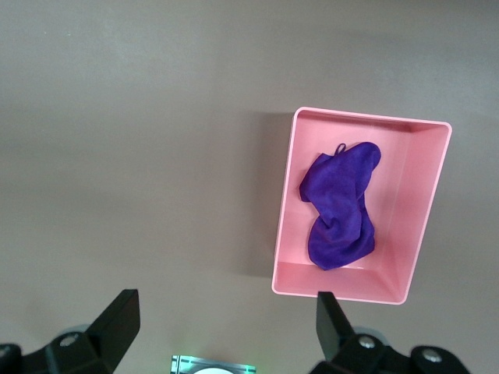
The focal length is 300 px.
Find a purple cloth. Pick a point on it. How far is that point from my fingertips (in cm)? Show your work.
Where the fingertips would meet: at (231, 298), depth ≈ 16.4 cm
Purple cloth: at (339, 206), depth ≈ 56.2 cm
Ahead = object depth - fingertip depth = 56.2 - 16.4 = 39.8 cm
Right of the fingertips ≈ 17.5 cm
Down from the fingertips ≈ -2.5 cm
Distance = √(ahead² + right² + down²) = √(39.8² + 17.5² + (-2.5)²) = 43.5 cm
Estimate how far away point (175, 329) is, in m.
0.678
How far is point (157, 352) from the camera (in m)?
0.696
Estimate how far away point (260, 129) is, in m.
0.559
